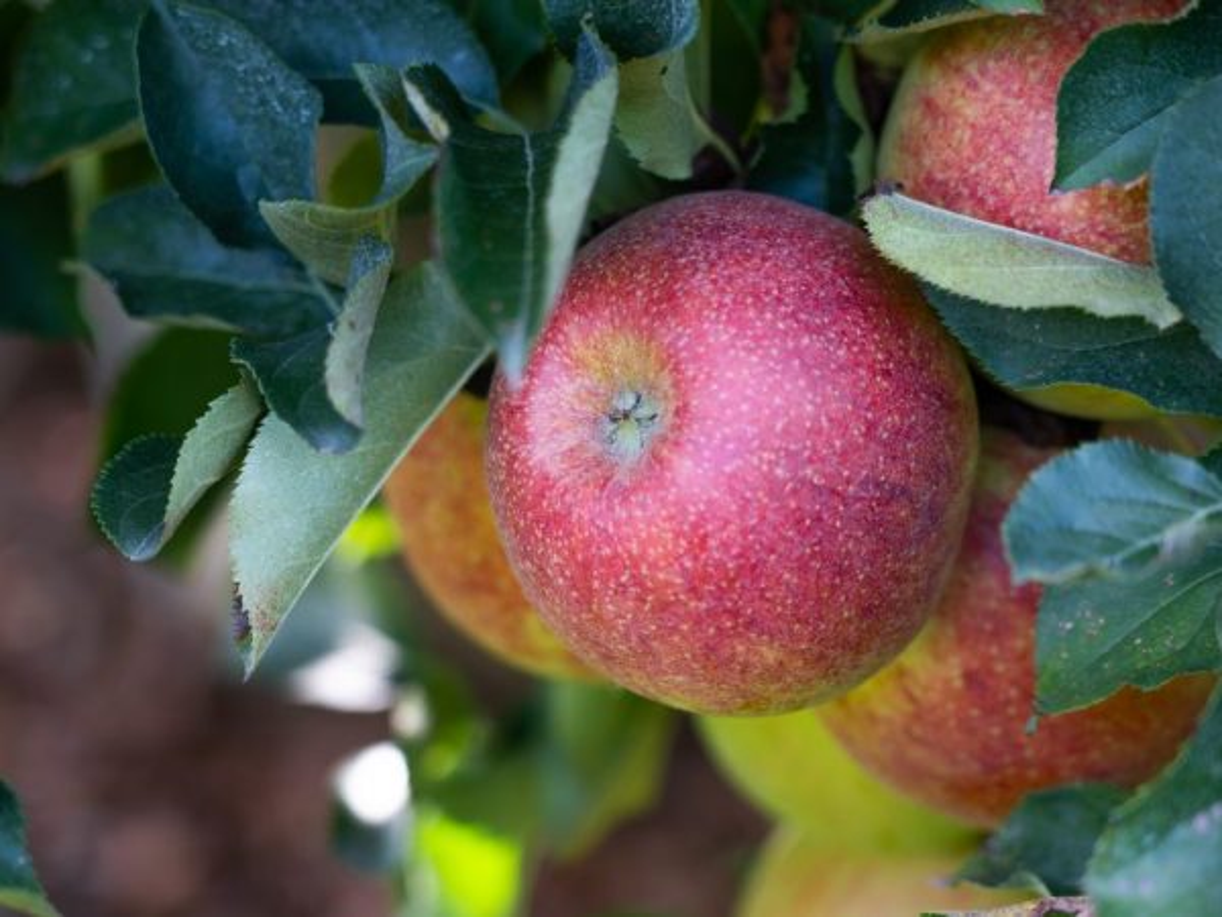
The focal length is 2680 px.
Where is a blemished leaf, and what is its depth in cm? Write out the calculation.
Position in the image: (341, 486)
Edges: (243, 653), (451, 298)
Apparent size = √((451 − 243)² + (653 − 298)²) = 411 px
True size ≈ 6.1 cm
Depth = focal length × true size / apparent size = 2680 × 6.1 / 411 = 39.8 cm
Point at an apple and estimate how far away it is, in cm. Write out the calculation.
Position in the image: (736, 457)
Edges: (719, 710), (748, 196)
Apparent size = √((748 − 719)² + (710 − 196)²) = 515 px
True size ≈ 7.4 cm
Depth = focal length × true size / apparent size = 2680 × 7.4 / 515 = 38.5 cm
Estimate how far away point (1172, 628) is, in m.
0.386
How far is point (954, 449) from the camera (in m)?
0.398
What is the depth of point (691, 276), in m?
0.389
